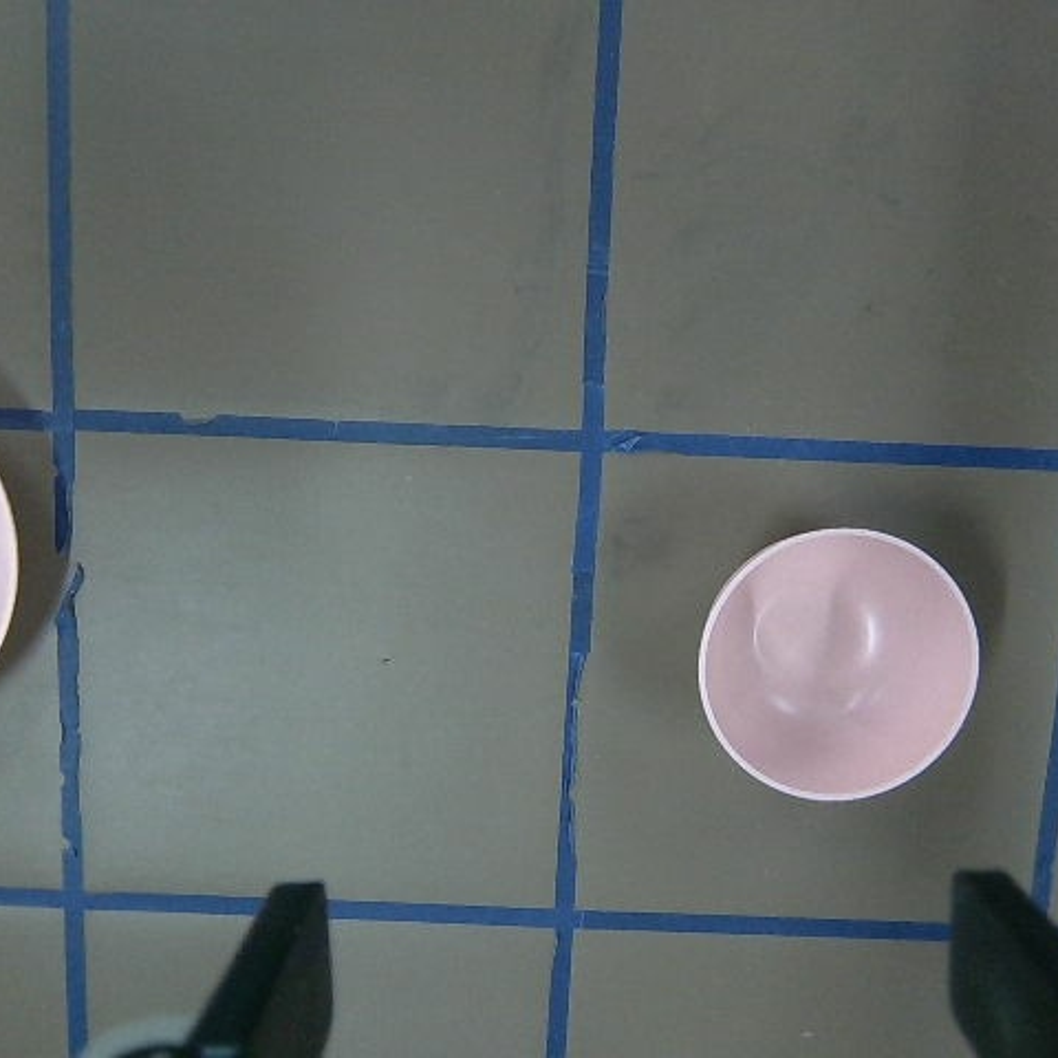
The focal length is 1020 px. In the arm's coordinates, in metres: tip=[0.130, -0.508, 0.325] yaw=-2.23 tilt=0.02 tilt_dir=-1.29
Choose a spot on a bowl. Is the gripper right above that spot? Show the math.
Bowl: at (840, 644)
Spot straight below the gripper: (579, 595)
Gap right in the picture ≈ 0.125 m
Gap up in the picture ≈ -0.028 m
Picture right, in the arm's axes = (cos(yaw), sin(yaw)) = (cos(-2.23), sin(-2.23)) = (-0.612, -0.790)
Picture up, in the arm's axes = (-sin(yaw), cos(yaw)) = (0.790, -0.612)
Move = gap right · picture right + gap up · picture up = 0.125 · (-0.612, -0.790) + (-0.028) · (0.790, -0.612) = (-0.099, -0.082) m
New position = tip + move = (0.130, -0.508) + (-0.099, -0.082) = (0.031, -0.590) m
Distance to move = √((-0.099)² + (-0.082)²) = 0.129 m
Lined up (within 0.02 m)? 0.129 ≥ 0.02, so no
